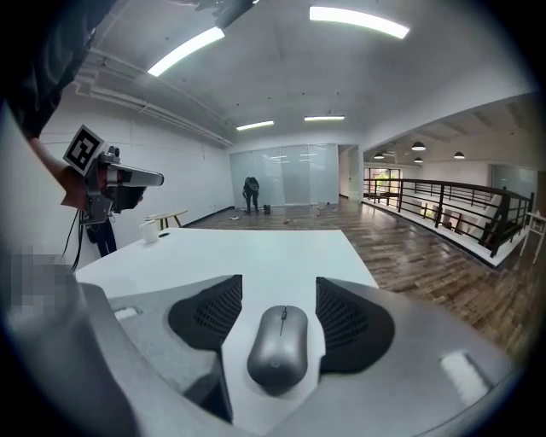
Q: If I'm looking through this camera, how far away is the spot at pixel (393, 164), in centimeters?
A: Looks like 401.2cm.
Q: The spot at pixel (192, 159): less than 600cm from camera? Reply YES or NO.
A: YES
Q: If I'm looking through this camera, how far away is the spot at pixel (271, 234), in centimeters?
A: 43.2cm.
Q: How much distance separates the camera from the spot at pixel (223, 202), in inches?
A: Close to 167.0in.
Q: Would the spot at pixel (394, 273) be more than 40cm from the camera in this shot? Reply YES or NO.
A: YES
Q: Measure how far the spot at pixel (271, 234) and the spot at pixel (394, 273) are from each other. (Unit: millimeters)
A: Just about 1377mm.
